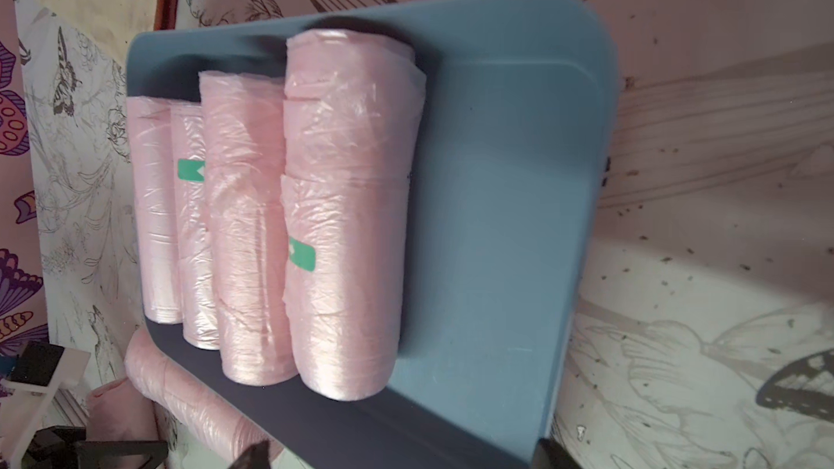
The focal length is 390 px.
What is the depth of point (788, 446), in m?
0.118
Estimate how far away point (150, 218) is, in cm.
23.1
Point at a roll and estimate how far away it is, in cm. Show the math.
Location: (242, 99)
Endpoints: (241, 75), (256, 385)
Size in pixels = √((256 - 241)² + (385 - 75)²) = 310 px
Physical size ≈ 13.4 cm
Depth = focal length × physical size / size in pixels = 390 × 13.4 / 310 = 16.9 cm
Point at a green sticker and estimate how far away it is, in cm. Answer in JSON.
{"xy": [300, 249], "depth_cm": 16.0}
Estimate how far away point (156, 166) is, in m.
0.223
